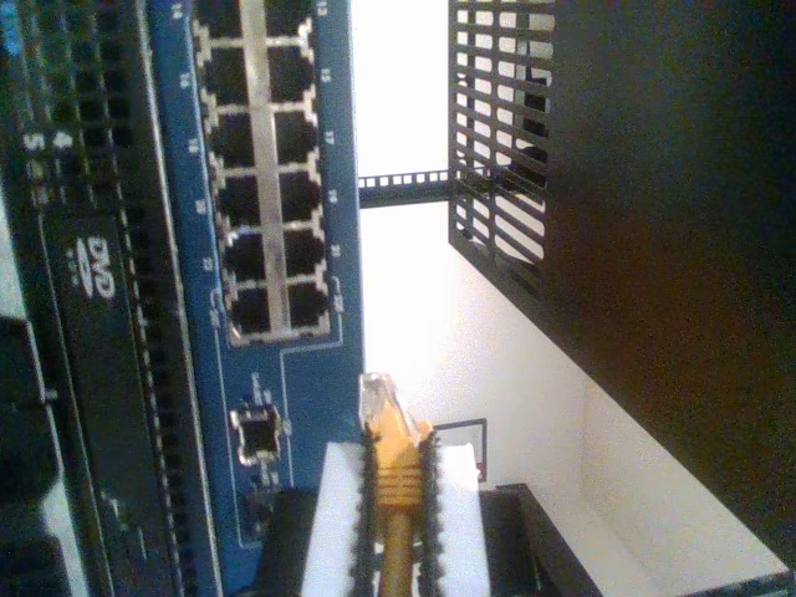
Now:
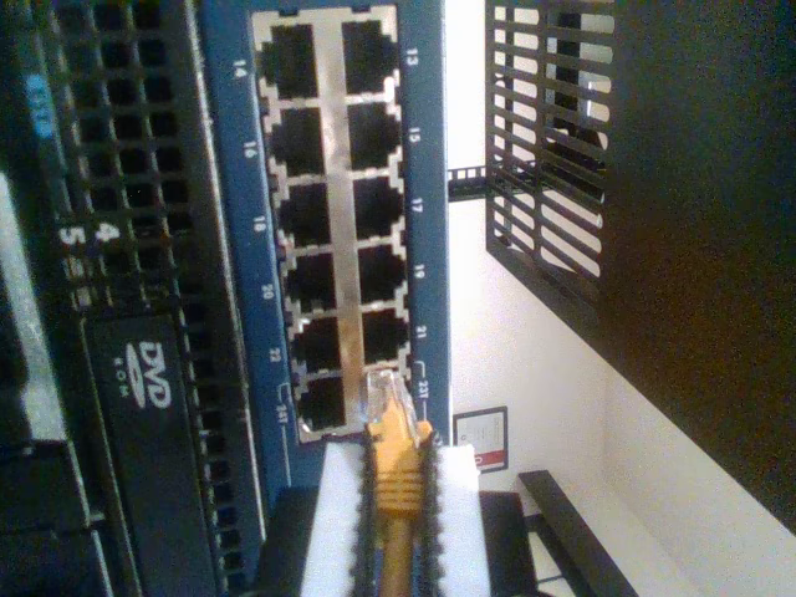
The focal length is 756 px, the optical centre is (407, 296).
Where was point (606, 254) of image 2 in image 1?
[548, 235]
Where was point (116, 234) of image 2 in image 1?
[69, 142]
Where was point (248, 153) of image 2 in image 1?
[183, 83]
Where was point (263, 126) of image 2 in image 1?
[195, 61]
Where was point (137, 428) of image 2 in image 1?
[86, 314]
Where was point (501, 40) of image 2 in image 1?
[464, 42]
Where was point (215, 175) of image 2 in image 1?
[153, 98]
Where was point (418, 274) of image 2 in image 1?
[332, 198]
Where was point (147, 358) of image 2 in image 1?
[94, 253]
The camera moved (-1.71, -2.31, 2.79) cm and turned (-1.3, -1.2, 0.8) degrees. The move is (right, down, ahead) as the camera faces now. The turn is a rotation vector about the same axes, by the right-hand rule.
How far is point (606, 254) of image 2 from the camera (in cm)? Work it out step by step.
Match in image 1: (548, 235)
Lens distortion: small
With the camera's turn undone = (548, 235) rotated by (1.3, 1.2, -0.8) degrees = (564, 215)
Parallax in x = 564 - 606 = -42 px
Pixels from centre = 564 - 407 = 157 px
Depth = (focal length * move right - pixels from centre * move ahead) / parallax = (756 * (-1.71) - 157 * 2.79) / (-42) = (-1292.76 - 438.03) / (-42) = -1730.79 / (-42) = 41.2 cm
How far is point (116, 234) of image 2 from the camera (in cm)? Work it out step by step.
Match in image 1: (69, 142)
Lens distortion: small
With the camera's turn undone = (69, 142) rotated by (1.3, 1.2, -0.8) degrees = (84, 130)
Parallax in y = 130 - 234 = -104 px
Pixels from centre = 130 - 296 = -166 px
Depth = (focal length * move down - pixels from centre * move ahead) / parallax = (756 * (-2.31) - (-166) * 2.79) / (-104) = (-1746.36 - (-463.14)) / (-104) = -1283.22 / (-104) = 12.3 cm
